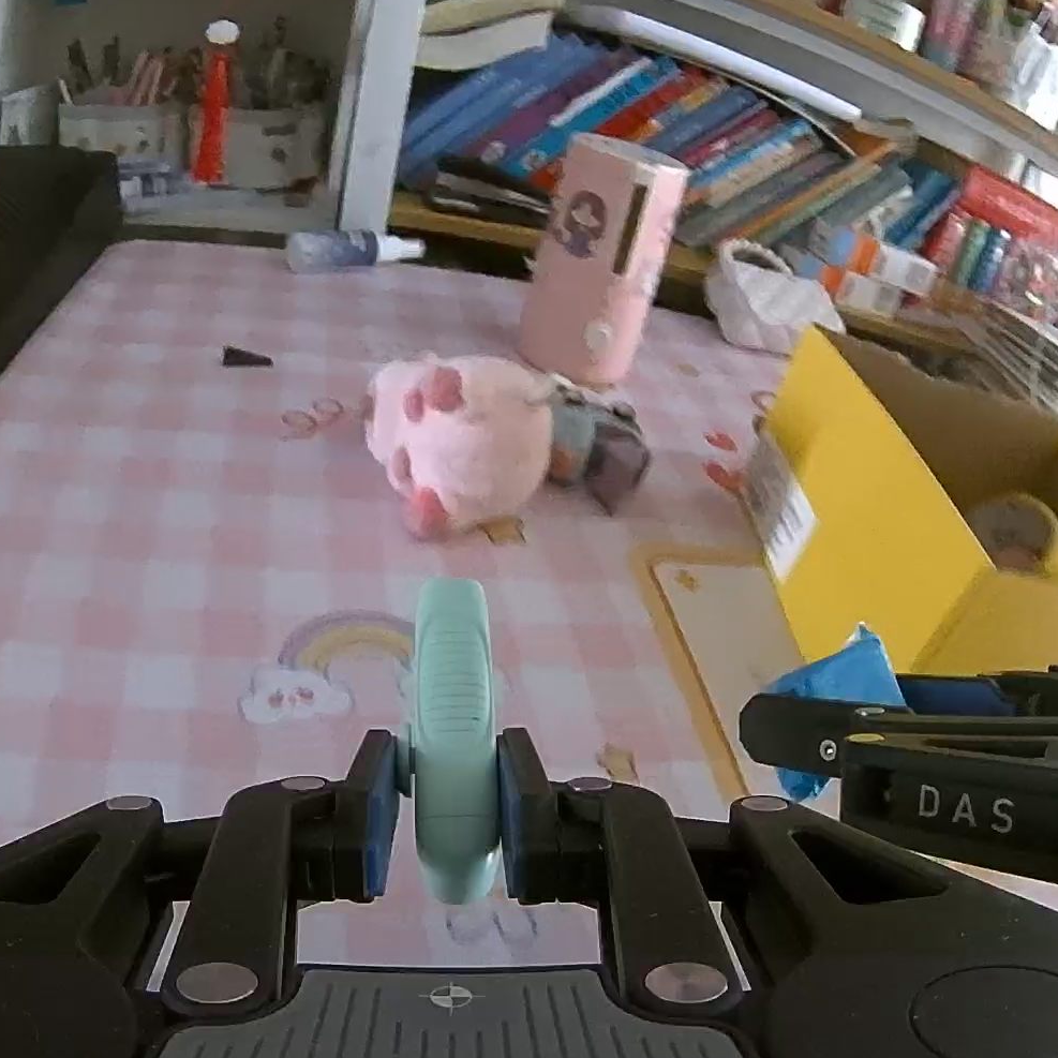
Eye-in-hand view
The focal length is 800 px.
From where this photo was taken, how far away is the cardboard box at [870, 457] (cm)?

33.3

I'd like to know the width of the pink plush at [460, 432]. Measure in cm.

9.1

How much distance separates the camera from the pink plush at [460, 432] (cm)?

35.2

